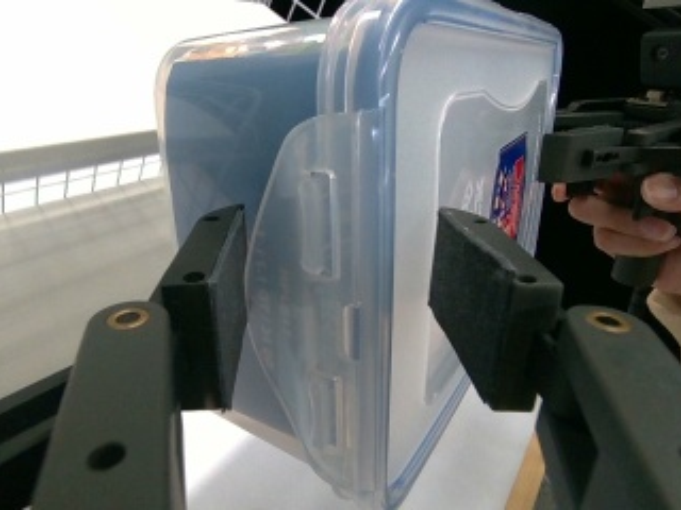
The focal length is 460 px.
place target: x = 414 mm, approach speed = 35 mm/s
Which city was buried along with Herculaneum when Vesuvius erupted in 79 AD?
Pompeii
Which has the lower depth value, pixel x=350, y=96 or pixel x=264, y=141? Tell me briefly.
It looks like pixel x=350, y=96 is nearer.
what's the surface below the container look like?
It's a white surface with a light brown edge showing at the lower right.
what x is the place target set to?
The place target's x is 414 mm.
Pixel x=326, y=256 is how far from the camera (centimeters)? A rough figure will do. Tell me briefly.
Pixel x=326, y=256 sits about 11 centimeters away.
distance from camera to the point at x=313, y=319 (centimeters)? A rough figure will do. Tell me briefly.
Close to 12 centimeters.
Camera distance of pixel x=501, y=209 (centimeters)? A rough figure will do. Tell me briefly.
The depth is 21 centimeters.
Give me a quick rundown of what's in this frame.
A clear plastic container with a lid is tipped on its side between two dark gripper jaws. A hand is holding another dark device on the right. The background is very bright on the upper left and dark on the upper right.
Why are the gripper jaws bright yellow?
They aren't yellow, the jaws are black or dark grey.
